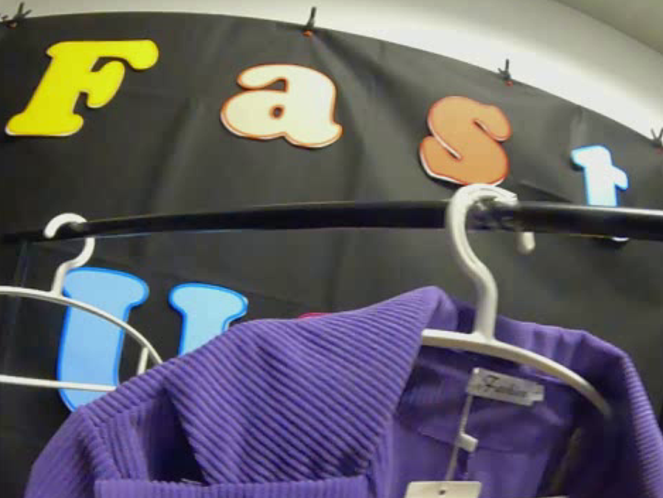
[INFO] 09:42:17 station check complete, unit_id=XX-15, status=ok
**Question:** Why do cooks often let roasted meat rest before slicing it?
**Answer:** Resting helps the meat hold on to its juices when it is cut.

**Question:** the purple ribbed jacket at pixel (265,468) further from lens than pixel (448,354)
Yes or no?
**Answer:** no

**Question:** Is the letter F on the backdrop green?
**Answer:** No, the F is yellow.

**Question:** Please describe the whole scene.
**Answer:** A purple ribbed jacket hangs from a dark rail on a white hanger, with another white hanger to its left. Behind them is a black backdrop held up by clips and decorated with colourful cut-out letters.

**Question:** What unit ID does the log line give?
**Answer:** XX-15

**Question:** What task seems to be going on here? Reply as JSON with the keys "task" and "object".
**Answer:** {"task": "hanging clothes on a rail or taking them off", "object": "purple jacket on a white hanger"}

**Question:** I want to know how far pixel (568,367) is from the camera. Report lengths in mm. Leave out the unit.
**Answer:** 236

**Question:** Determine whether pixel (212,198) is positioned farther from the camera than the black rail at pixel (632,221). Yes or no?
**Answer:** yes

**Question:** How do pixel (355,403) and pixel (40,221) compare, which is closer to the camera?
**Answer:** pixel (355,403)

